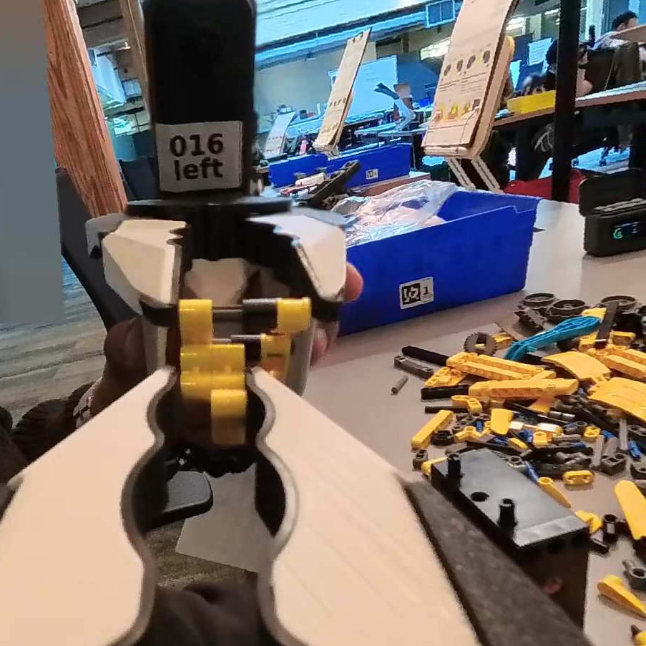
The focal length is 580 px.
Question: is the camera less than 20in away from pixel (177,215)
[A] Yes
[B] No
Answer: A

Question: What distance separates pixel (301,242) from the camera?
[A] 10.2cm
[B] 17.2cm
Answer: B

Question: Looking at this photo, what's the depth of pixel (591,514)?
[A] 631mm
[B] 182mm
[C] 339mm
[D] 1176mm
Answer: C

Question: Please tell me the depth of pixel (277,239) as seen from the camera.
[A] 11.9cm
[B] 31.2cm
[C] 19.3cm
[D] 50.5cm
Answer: C

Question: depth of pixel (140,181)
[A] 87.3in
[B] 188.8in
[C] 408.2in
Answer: A

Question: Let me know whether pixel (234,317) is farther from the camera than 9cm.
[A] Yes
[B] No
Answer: A

